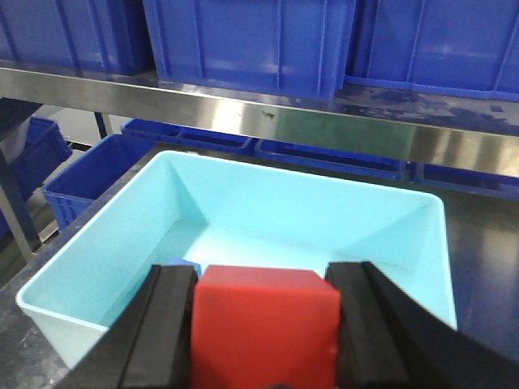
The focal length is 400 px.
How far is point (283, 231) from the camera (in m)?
0.49
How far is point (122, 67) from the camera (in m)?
0.69
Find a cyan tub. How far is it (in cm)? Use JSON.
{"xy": [268, 203], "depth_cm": 46.9}
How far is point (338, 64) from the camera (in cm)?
60.2
